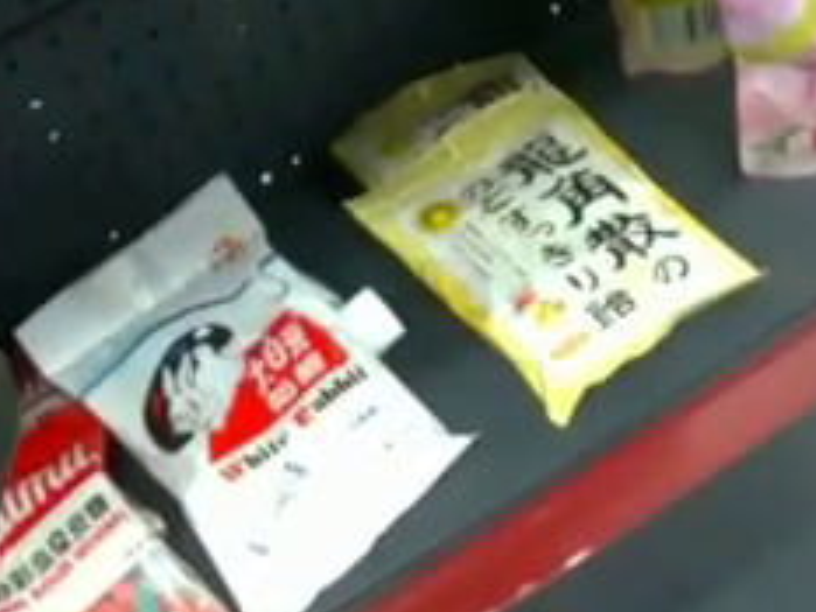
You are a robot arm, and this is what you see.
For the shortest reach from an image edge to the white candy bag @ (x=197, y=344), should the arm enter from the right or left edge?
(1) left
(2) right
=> 1
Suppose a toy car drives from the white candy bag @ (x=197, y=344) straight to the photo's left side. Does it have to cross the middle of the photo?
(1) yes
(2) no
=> 2
